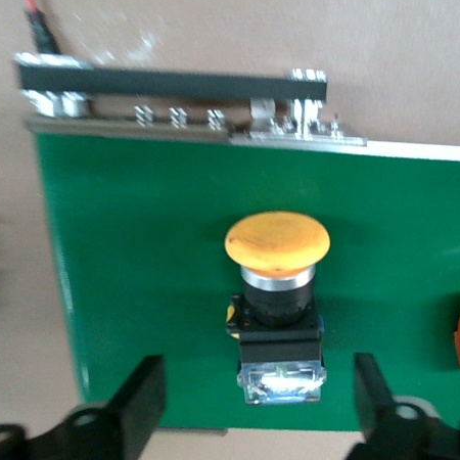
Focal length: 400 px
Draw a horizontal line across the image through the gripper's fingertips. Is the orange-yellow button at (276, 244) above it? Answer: Yes.
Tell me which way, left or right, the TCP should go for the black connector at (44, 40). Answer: Left.
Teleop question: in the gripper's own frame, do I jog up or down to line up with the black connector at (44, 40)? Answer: Up.
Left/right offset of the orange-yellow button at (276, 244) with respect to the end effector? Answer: Right by 0.7 centimetres.
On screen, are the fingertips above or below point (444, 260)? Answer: Below.
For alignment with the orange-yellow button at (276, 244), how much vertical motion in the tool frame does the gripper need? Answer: Up by 5.3 centimetres.
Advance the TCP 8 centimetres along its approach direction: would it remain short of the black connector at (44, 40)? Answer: No.
